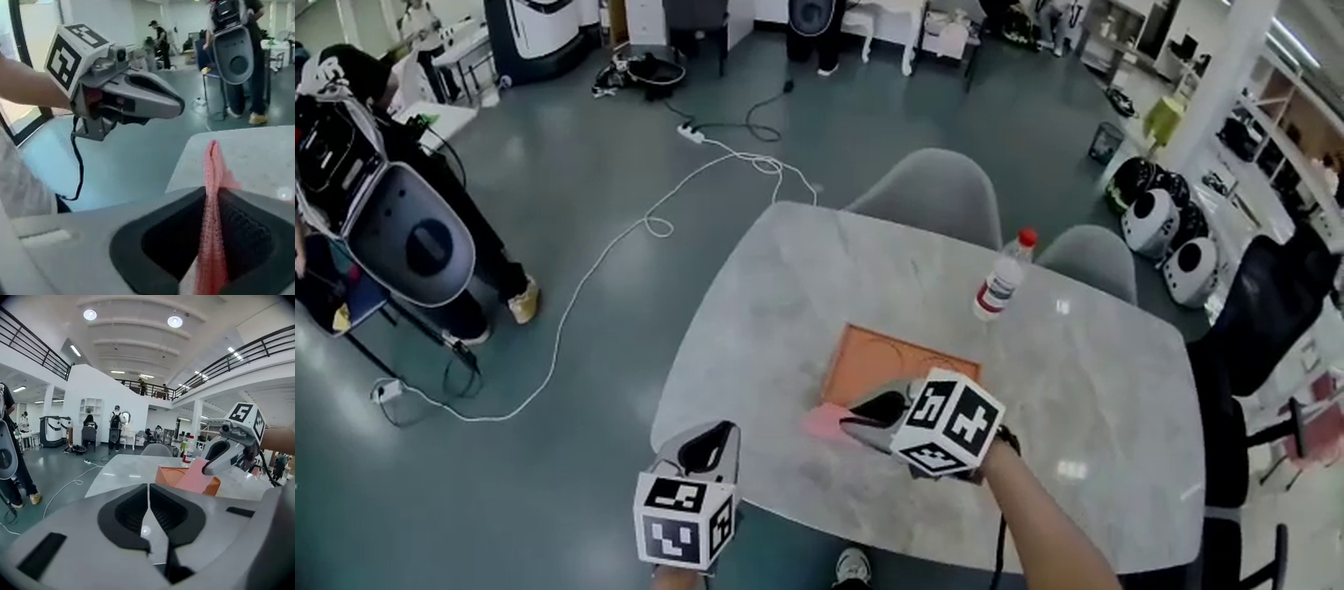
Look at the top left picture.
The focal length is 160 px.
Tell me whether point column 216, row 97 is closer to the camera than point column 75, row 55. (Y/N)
N

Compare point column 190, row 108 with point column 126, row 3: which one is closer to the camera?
point column 190, row 108

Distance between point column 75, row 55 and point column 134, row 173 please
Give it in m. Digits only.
1.36

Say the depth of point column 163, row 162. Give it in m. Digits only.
1.47

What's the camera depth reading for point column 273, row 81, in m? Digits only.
1.97

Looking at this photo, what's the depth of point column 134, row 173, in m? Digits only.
1.49

